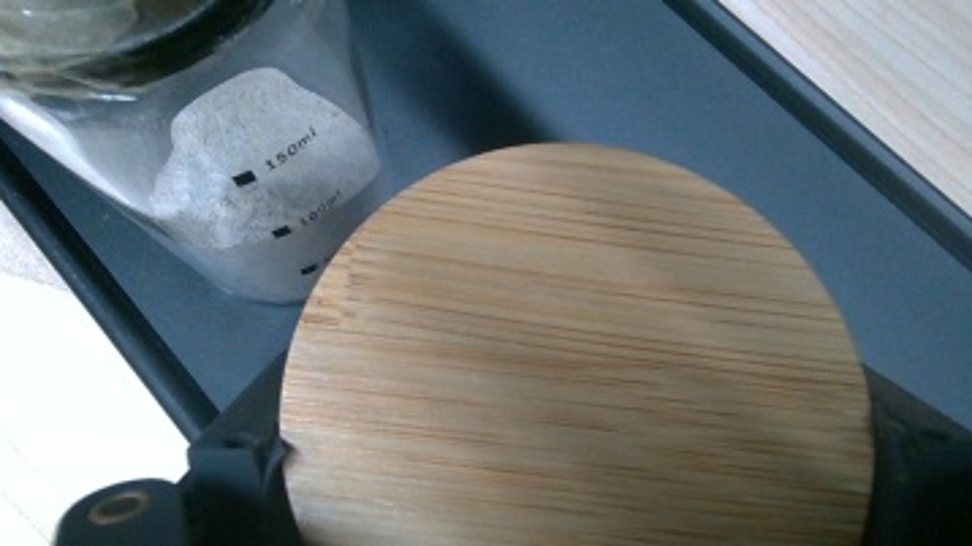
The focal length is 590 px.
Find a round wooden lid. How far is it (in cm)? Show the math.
Pixel: (576, 433)
Endpoints: (283, 400), (864, 394)
Size in pixels = √((864 - 283)² + (400 - 394)²) = 581 px
Real size ≈ 5.9 cm
Distance from the camera = focal length · real size / size in pixels = 590 · 5.9 / 581 = 6.0 cm
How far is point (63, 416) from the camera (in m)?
0.163
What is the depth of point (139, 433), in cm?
16.3
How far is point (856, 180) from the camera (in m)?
0.178
